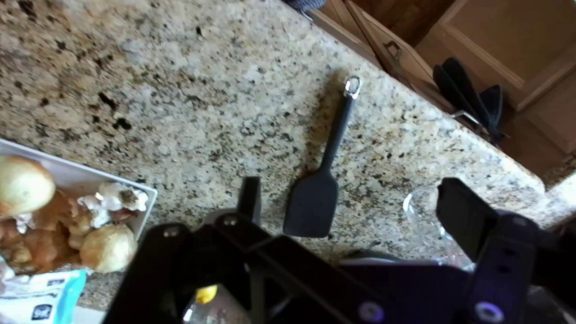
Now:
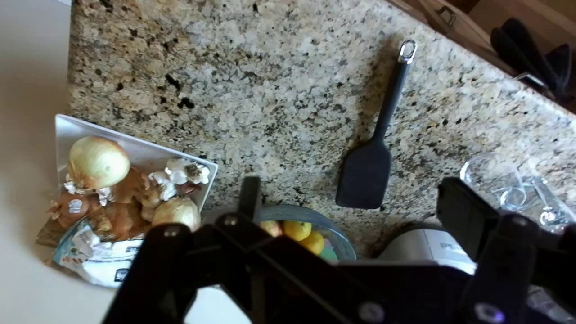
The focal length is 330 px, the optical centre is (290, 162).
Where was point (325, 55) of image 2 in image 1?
[271, 84]
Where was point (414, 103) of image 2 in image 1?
[359, 136]
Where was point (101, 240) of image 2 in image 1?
[17, 273]
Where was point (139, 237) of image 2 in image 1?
[63, 268]
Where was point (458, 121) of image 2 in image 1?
[401, 155]
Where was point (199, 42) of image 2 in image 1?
[137, 61]
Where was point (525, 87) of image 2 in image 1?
[461, 126]
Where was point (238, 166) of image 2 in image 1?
[181, 191]
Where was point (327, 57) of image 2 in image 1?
[274, 86]
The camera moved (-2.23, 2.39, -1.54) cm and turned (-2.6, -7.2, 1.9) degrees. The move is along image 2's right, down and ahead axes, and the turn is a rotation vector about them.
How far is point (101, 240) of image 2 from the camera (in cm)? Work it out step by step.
Match in image 1: (17, 273)
Lens distortion: small
With the camera's turn undone = (17, 273) rotated by (2.6, 7.2, -1.9) degrees = (87, 255)
Shift in y = 255 - 240 = 15 px
Pixels from centre = 255 - 162 = 93 px
Depth = (focal length * move down - pixels from centre * move ahead) / shift = (330 * 2.39 - 93 * (-1.54)) / 15 = (788.7 - (-143.22)) / 15 = 931.92 / 15 = 62.1 cm
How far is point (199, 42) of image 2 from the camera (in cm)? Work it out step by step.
Match in image 1: (137, 61)
Lens distortion: small
With the camera's turn undone = (137, 61) rotated by (2.6, 7.2, -1.9) degrees = (180, 54)
Shift in x = 180 - 199 = -19 px
Pixels from centre = 180 - 290 = -110 px
Depth = (focal length * move right - pixels from centre * move ahead) / shift = (330 * (-2.23) - (-110) * (-1.54)) / (-19) = (-735.9 - 169.4) / (-19) = -905.3 / (-19) = 47.6 cm
